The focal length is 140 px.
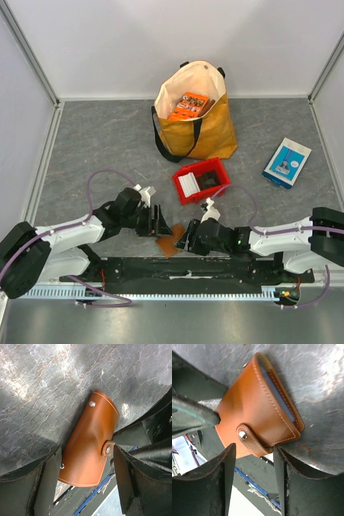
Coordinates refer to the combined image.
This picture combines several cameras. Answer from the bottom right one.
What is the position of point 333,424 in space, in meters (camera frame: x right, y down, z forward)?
(0.054, -0.004, 0.101)

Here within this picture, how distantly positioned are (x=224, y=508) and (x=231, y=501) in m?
0.262

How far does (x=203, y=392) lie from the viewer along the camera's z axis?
0.568 ft

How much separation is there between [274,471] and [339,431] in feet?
0.313

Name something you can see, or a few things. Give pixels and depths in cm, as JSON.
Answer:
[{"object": "pale blue card", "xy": [277, 395], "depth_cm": 11.3}]

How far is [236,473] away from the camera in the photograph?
0.793ft

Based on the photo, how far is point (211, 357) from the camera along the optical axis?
0.177m

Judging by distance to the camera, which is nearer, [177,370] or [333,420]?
[333,420]

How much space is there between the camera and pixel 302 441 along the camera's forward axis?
0.126 meters

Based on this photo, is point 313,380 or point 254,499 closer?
point 313,380

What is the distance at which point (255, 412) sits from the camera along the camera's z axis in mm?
128

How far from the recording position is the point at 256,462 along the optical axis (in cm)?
19.1

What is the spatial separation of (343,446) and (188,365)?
0.563 ft

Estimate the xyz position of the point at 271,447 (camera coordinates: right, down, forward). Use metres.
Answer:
(0.014, 0.018, 0.145)

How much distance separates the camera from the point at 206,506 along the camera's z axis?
6.5 centimetres

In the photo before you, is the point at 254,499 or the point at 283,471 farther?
the point at 254,499

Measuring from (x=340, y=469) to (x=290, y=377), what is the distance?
83 mm

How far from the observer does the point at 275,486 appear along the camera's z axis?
0.179 metres
